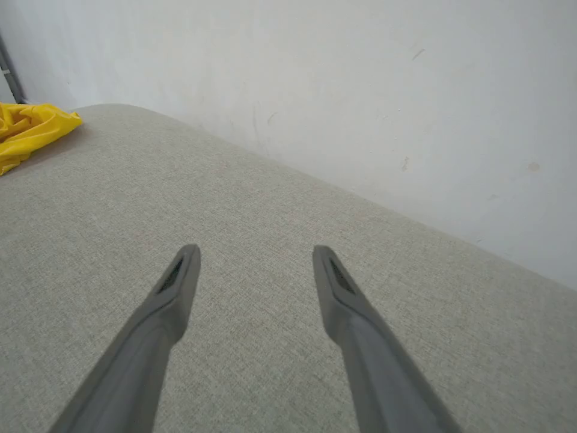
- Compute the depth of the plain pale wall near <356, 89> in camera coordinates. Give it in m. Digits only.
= 0.398
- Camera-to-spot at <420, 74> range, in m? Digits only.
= 0.346
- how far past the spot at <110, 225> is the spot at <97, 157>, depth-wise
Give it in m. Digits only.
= 0.090
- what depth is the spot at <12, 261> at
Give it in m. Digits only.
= 0.188
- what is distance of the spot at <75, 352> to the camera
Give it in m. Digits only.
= 0.149
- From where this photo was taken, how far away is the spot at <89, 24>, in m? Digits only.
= 0.697
